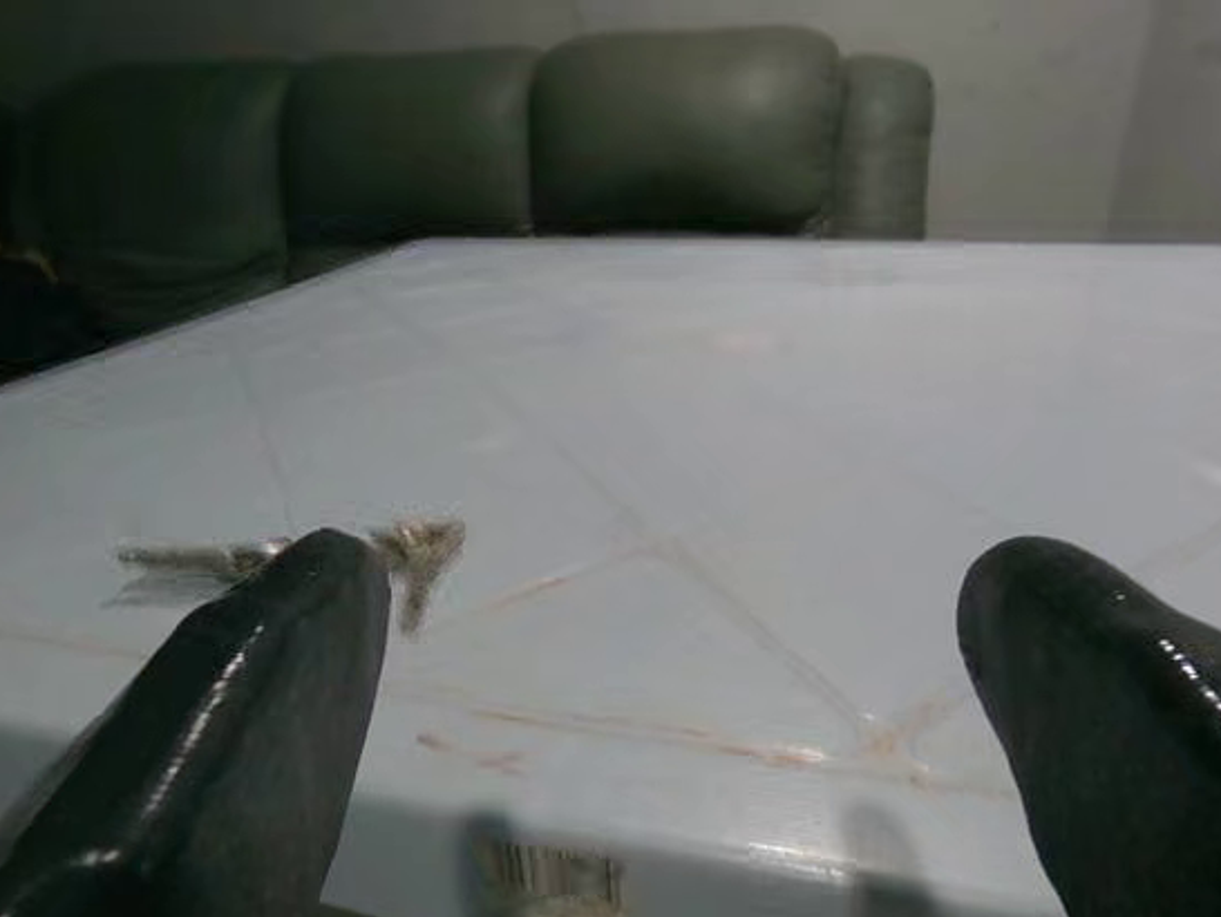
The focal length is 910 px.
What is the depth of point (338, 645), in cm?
8.6
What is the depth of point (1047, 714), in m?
0.085
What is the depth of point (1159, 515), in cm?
30.0
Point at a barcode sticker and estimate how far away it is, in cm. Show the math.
Pixel: (564, 895)
Edges: (488, 890), (624, 905)
Size in the image = sqrt((624 - 488)^2 + (905 - 890)^2) = 137 px
Actual size ≈ 2.8 cm
Depth = focal length * actual size / size in the image = 910 * 2.8 / 137 = 18.6 cm
